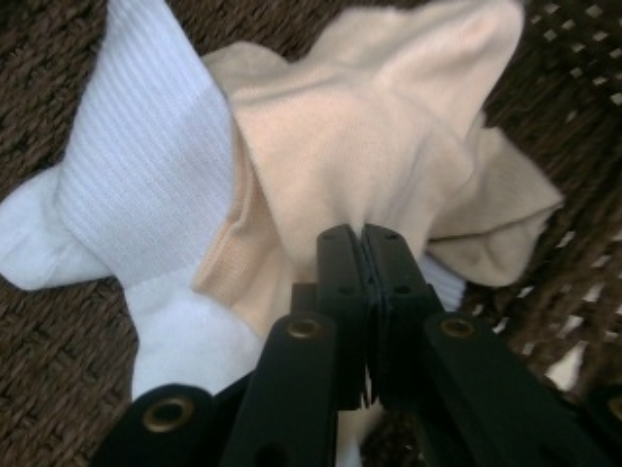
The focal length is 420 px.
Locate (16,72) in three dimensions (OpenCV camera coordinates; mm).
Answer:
(-115, -63, 165)

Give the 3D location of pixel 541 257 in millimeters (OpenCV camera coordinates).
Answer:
(104, 11, 188)

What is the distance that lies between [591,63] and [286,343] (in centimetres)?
20.0

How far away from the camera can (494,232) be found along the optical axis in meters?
0.17

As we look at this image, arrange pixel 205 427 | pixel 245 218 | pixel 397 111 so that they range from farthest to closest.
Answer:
pixel 245 218 > pixel 397 111 > pixel 205 427

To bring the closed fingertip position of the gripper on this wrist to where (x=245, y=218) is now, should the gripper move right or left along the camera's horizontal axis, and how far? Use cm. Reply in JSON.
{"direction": "left", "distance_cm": 3.3}

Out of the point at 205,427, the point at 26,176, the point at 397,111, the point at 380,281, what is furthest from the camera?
the point at 26,176

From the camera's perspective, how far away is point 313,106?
0.375 ft

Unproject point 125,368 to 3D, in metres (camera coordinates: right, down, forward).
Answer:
(-0.072, 0.052, 0.164)

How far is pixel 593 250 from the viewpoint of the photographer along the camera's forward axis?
0.520 feet

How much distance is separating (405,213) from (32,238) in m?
0.13

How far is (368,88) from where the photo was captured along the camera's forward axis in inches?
4.63

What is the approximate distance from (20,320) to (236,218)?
0.305ft

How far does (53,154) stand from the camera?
167 millimetres

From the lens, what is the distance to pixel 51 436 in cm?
15.8

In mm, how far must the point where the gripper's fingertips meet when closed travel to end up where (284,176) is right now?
30

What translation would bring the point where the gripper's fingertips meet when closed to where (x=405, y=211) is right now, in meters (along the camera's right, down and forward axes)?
(0.020, -0.015, 0.025)

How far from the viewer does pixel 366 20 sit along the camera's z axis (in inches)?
5.69

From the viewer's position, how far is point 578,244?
0.17m

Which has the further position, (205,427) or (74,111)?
(74,111)

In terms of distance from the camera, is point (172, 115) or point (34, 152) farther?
point (34, 152)

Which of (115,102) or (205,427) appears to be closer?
(205,427)

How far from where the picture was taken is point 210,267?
0.15 meters

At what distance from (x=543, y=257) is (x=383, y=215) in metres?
0.10

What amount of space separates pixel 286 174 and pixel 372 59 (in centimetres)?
4.6

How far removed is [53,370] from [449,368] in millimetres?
157

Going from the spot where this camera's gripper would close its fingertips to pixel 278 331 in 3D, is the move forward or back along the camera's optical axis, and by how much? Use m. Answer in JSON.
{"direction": "back", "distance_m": 0.043}
